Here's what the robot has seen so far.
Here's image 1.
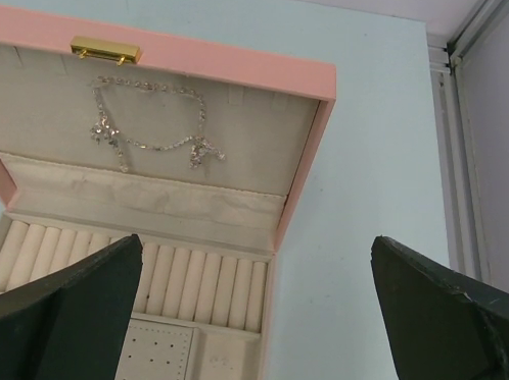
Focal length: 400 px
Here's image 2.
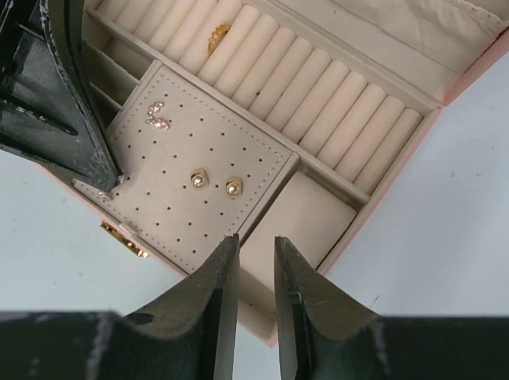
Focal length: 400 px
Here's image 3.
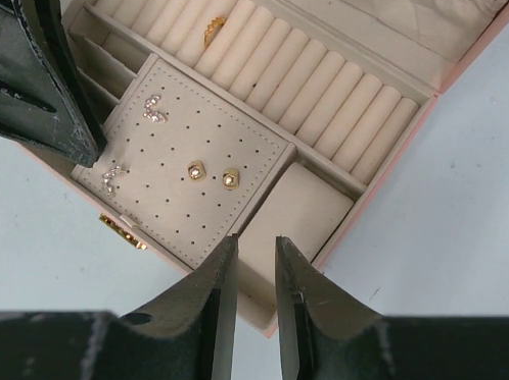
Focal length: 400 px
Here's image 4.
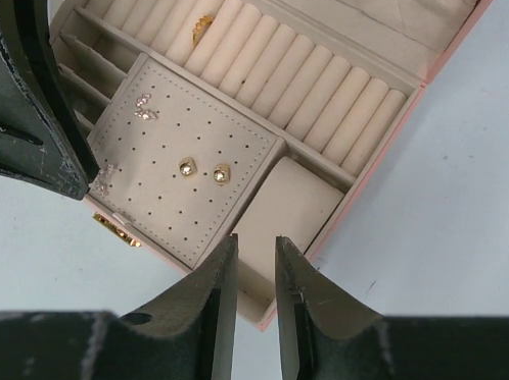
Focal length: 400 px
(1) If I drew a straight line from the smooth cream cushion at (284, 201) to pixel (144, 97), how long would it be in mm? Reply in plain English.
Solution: A string stretched from the smooth cream cushion at (284, 201) to pixel (144, 97) would measure 111 millimetres.
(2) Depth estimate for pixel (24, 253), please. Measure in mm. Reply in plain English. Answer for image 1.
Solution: The depth at pixel (24, 253) is 320 millimetres.
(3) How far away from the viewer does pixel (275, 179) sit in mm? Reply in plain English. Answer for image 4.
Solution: Seen from the camera, pixel (275, 179) lies at a depth of 233 millimetres.
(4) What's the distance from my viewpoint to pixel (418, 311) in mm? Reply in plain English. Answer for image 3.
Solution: As far as I can tell, pixel (418, 311) is 286 millimetres from the camera.
